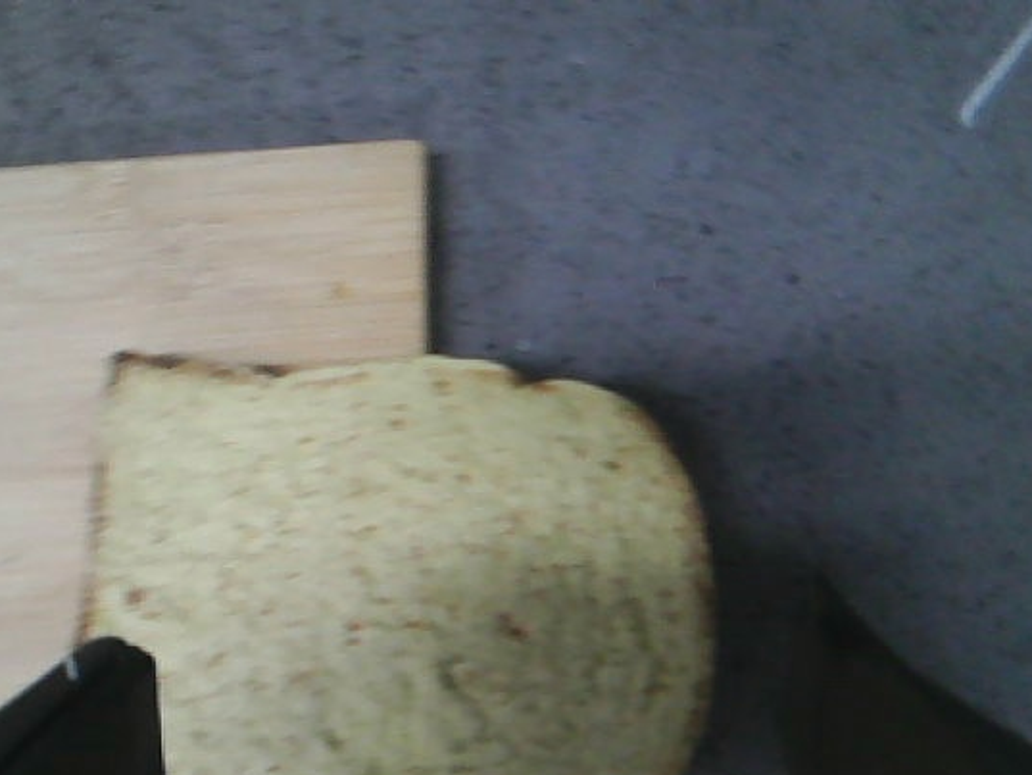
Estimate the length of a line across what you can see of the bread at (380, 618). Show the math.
True span ≈ 14.2 cm
Opposite edges: (85, 617), (710, 621)
Span in the image = √((710 − 85)² + (621 − 617)²) = 625 px
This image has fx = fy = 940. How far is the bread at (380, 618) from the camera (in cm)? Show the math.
Depth = focal length × true span / span in the image = 940 × 14.2 / 625 = 21.4 cm
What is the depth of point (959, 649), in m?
0.239
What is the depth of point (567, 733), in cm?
20.7
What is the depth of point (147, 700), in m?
0.113
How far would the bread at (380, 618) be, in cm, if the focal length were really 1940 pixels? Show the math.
Depth = focal length × true span / span in the image = 1940 × 14.2 / 625 = 44.1 cm
